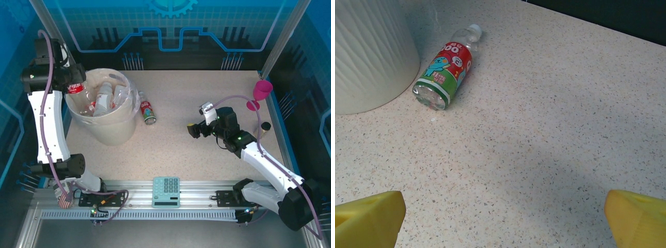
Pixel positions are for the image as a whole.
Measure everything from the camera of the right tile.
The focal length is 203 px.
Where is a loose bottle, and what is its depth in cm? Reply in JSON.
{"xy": [446, 70], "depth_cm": 32.9}
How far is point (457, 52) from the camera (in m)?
0.354
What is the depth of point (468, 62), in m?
0.371
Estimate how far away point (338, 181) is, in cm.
29.3
